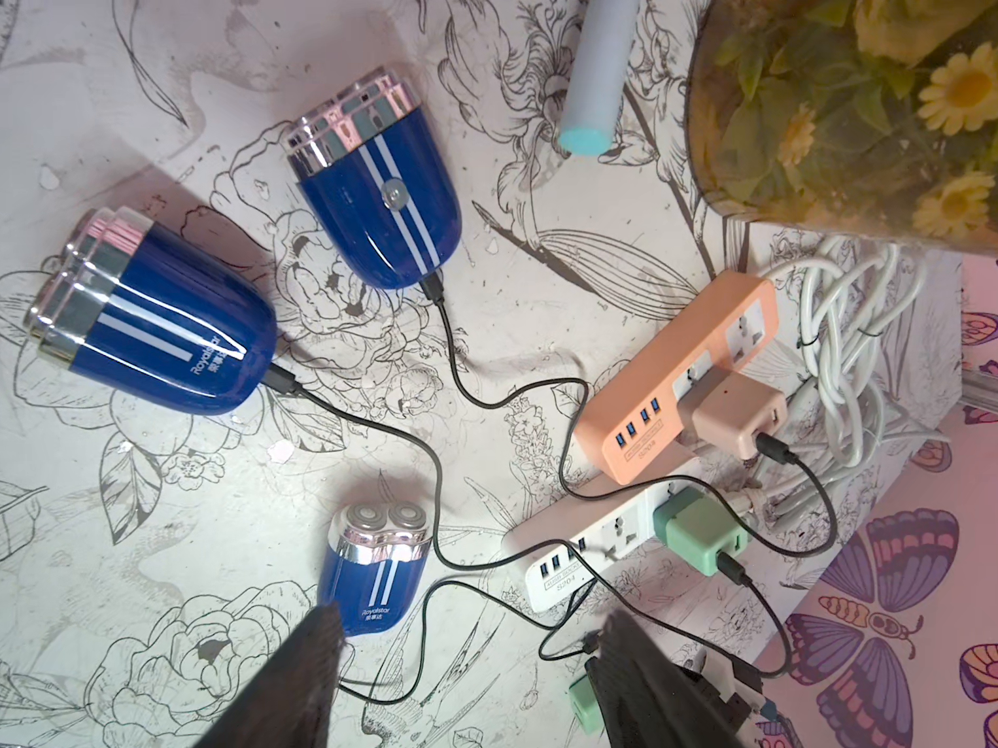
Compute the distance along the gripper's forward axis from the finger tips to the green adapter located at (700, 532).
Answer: about 16.1 centimeters
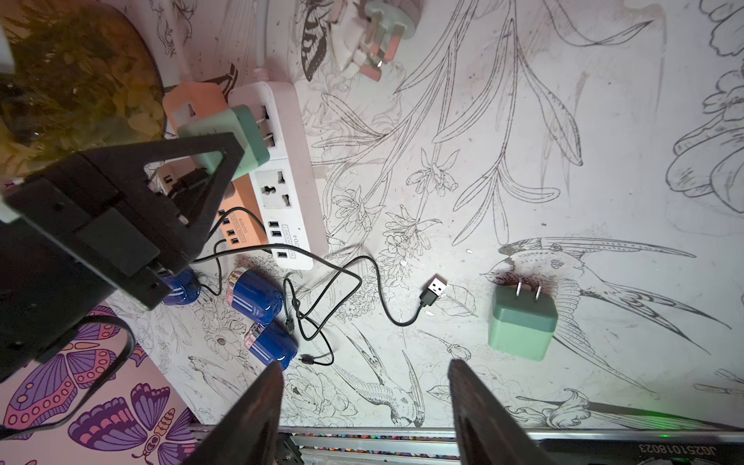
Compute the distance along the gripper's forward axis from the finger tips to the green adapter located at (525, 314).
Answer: about 8.5 centimeters
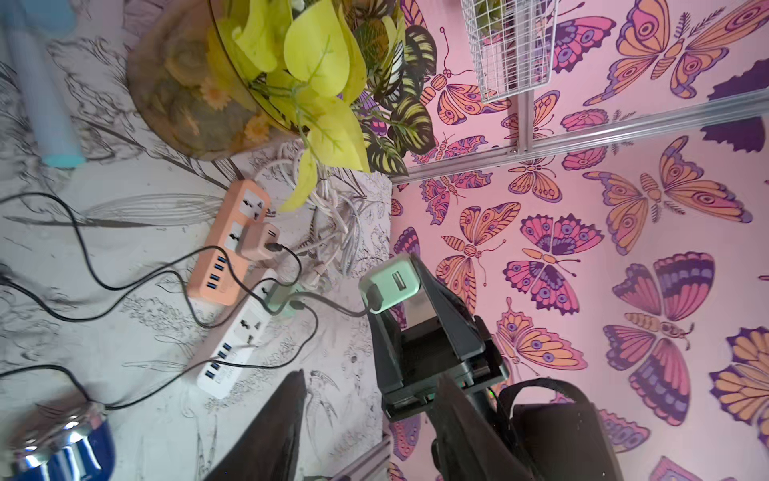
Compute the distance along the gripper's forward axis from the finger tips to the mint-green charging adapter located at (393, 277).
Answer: about 9.3 centimeters
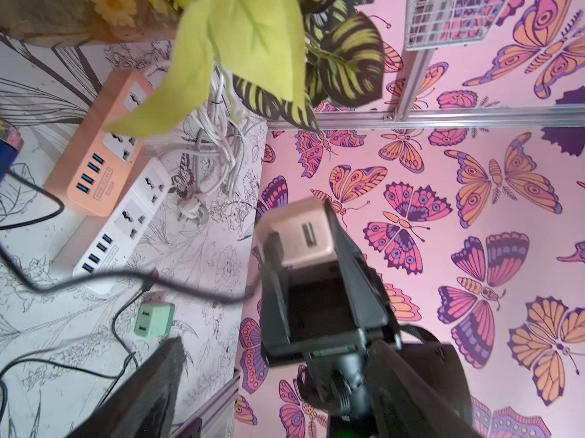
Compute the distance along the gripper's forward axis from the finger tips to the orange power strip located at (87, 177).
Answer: about 16.4 centimeters
